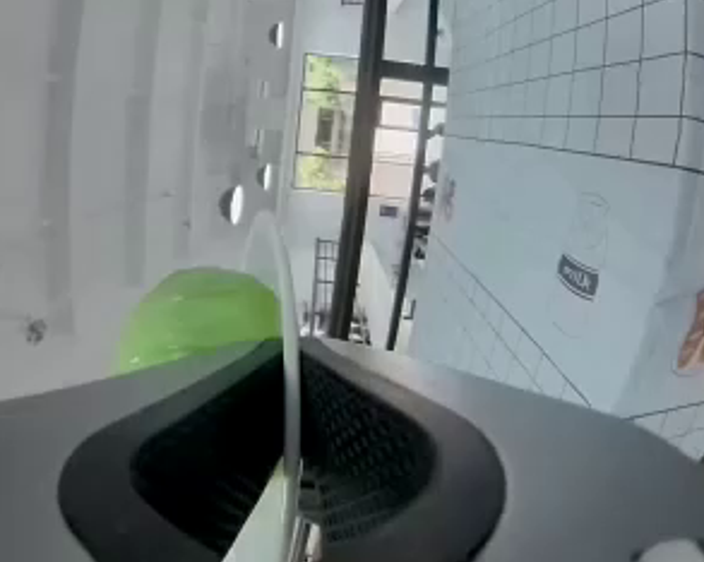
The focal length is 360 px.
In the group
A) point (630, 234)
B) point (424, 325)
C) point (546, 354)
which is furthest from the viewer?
point (424, 325)

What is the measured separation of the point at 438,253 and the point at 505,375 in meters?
0.461

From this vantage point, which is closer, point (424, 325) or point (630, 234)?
point (630, 234)

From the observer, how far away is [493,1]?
25.88 inches

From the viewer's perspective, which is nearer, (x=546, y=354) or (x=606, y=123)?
(x=606, y=123)

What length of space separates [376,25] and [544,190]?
81.5 centimetres

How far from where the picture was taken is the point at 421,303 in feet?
3.882

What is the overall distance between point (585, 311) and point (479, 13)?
0.741 meters

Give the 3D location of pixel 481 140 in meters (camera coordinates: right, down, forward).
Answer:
(0.312, -0.310, 0.794)

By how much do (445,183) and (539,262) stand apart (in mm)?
500

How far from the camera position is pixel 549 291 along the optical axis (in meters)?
0.567

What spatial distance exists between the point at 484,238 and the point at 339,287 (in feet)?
1.978

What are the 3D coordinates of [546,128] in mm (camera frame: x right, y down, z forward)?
(338, -234, 551)

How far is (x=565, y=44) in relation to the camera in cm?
46.3

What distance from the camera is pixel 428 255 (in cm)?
115.4

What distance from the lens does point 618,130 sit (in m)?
0.397

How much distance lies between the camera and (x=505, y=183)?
695mm

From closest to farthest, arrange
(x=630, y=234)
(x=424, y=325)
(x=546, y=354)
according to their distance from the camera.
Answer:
(x=630, y=234)
(x=546, y=354)
(x=424, y=325)

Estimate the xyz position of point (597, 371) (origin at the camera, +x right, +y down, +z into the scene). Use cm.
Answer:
(31.5, 13.2, 45.8)

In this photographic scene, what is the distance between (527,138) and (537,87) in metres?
0.093

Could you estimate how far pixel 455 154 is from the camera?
951 millimetres

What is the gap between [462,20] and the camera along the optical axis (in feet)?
2.750
